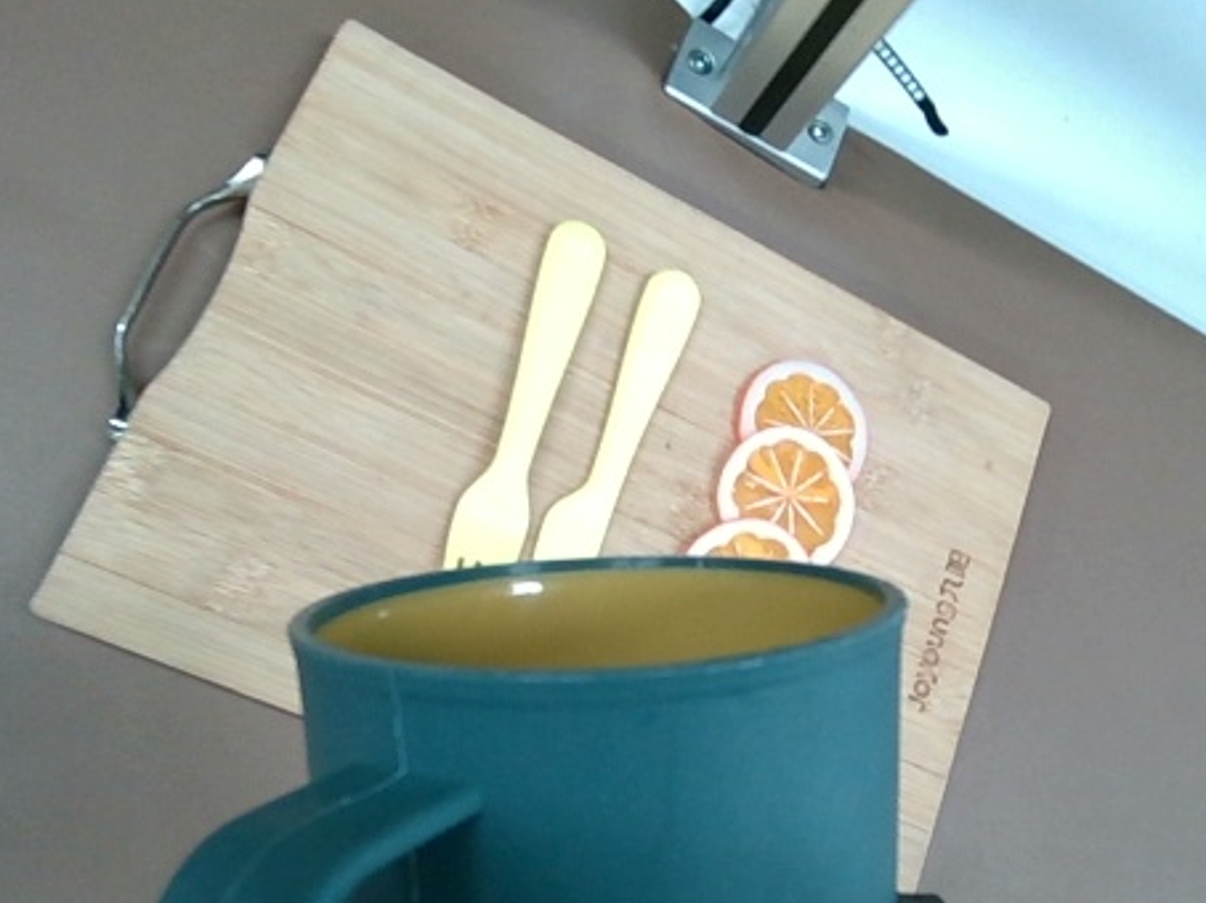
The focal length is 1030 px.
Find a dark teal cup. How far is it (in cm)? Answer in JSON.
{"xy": [583, 845], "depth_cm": 10.2}
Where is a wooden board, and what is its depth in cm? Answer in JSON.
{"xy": [301, 452], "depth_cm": 34.7}
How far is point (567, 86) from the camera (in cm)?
41.5
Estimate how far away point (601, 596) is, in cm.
16.5
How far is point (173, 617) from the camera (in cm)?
32.8
